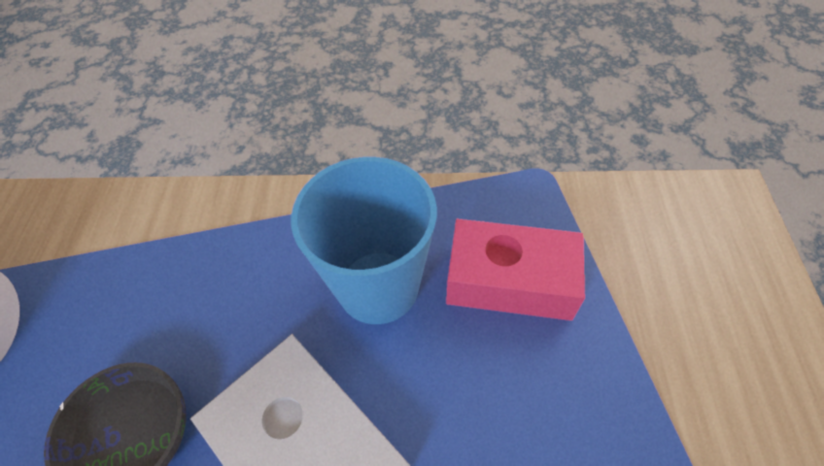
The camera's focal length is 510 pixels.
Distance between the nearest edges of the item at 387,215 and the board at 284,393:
1.2 inches
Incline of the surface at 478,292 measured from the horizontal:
90 degrees
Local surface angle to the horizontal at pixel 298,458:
0 degrees
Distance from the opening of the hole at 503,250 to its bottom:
0.5 inches
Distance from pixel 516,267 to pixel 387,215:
3.0 inches
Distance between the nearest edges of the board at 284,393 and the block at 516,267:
3.0 inches
